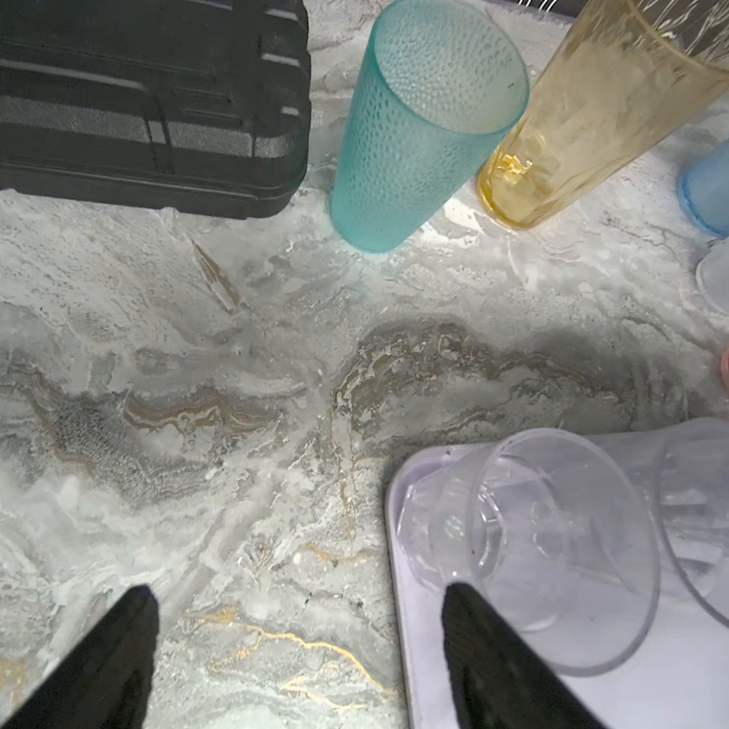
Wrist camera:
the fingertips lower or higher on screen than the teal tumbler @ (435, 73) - Lower.
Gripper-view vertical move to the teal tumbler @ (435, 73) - Up.
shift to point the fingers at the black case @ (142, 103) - Left 8.0 centimeters, up 10.0 centimeters.
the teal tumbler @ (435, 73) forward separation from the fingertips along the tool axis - 21.0 centimeters.
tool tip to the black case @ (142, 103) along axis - 18.7 centimeters.
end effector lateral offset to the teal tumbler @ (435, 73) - Right 7.1 centimeters.
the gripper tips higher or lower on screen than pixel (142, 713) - Higher.
